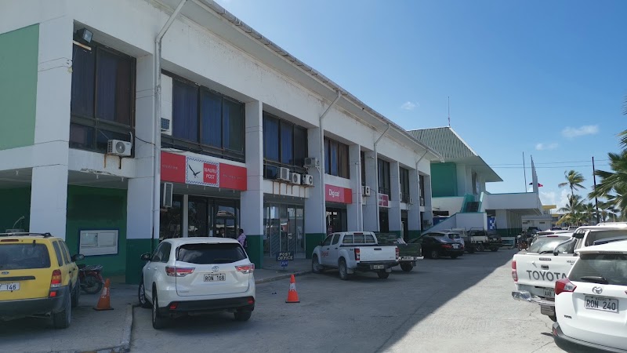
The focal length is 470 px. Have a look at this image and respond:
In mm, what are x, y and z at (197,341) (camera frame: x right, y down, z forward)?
(-1986, 2815, 8047)

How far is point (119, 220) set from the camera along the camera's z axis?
17750 millimetres

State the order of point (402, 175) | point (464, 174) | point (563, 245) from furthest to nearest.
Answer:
point (464, 174), point (402, 175), point (563, 245)

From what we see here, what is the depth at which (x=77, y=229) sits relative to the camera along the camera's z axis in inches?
635

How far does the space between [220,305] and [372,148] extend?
24.0m

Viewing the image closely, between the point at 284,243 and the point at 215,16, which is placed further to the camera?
the point at 284,243

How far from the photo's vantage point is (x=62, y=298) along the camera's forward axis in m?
8.33

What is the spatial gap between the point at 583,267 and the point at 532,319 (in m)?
4.09

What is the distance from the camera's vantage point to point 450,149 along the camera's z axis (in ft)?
162

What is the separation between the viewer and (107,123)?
14.2 meters

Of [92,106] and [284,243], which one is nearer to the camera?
[92,106]

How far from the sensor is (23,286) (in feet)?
25.8

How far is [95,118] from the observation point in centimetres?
1371

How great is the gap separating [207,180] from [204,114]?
2623mm

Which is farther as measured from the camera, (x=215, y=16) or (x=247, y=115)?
(x=247, y=115)

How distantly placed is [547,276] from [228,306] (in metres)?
6.01

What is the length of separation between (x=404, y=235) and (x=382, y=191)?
7.90 m

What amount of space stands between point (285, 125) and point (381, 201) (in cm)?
1197

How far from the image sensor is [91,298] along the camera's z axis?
12.5 meters

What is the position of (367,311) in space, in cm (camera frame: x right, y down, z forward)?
(122, 304, 1068)

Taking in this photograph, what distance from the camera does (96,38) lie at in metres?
13.7

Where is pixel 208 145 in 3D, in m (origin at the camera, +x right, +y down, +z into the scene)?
(-3.99, -1.18, 17.97)

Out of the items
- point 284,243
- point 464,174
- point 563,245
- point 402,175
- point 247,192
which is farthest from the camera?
point 464,174
